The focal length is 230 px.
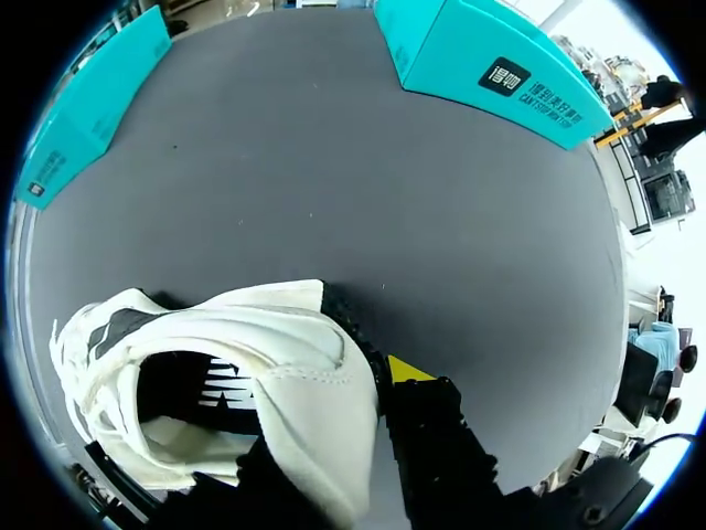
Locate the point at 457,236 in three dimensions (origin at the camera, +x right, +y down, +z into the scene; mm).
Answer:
(81, -32, 200)

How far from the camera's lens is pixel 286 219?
17.2 cm

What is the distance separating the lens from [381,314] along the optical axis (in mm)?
180

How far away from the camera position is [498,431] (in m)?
0.194

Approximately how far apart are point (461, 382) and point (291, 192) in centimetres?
22.7

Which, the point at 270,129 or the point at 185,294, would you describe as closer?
the point at 185,294

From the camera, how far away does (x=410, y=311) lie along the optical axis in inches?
7.27

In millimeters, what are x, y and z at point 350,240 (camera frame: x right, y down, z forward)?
(-14, -25, 180)

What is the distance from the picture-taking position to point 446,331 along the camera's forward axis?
19.0 centimetres

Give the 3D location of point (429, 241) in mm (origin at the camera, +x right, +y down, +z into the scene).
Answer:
(53, -27, 194)

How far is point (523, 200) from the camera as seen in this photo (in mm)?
226

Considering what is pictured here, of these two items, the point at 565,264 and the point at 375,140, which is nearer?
the point at 375,140

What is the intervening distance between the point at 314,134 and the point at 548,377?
1.297 ft

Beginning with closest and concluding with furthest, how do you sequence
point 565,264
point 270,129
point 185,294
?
point 185,294 → point 270,129 → point 565,264

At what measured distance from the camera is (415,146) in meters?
0.201

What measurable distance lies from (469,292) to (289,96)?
10.53 inches

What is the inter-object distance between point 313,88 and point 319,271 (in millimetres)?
198

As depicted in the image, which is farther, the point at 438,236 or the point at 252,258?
the point at 438,236

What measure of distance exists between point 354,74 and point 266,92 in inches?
4.09

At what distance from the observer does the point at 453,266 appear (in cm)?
19.6

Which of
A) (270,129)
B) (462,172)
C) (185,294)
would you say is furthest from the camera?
(462,172)

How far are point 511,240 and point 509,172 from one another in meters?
0.089

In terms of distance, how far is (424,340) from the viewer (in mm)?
185
